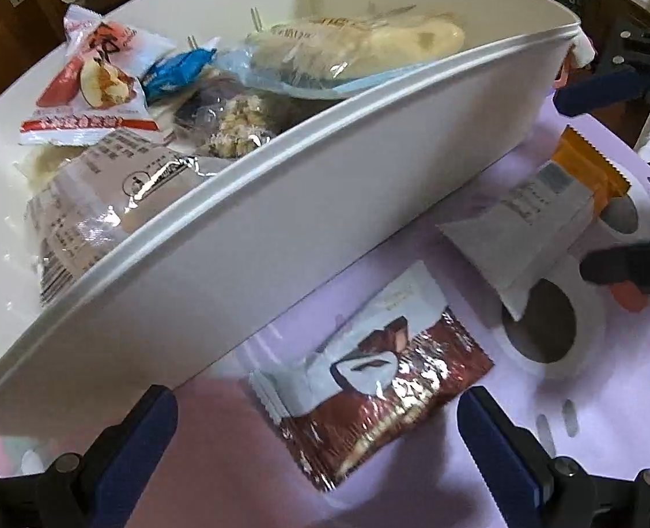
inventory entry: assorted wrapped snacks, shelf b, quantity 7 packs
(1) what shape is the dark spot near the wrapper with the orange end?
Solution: it's a rounded oval with a pale ring around it.
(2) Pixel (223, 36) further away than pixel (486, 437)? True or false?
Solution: true
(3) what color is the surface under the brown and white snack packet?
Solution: it's a light purple surface that turns pinkish toward the lower left.
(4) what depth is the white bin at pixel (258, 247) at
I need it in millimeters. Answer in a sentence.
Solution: From the look of it, the white bin at pixel (258, 247) is 94 mm from the camera.
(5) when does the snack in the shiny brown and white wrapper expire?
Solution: i can't tell its expiry date from this photo.
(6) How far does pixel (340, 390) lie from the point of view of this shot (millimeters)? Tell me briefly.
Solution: The distance between the lens and pixel (340, 390) is 114 mm.
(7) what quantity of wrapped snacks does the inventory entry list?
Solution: 7 packs
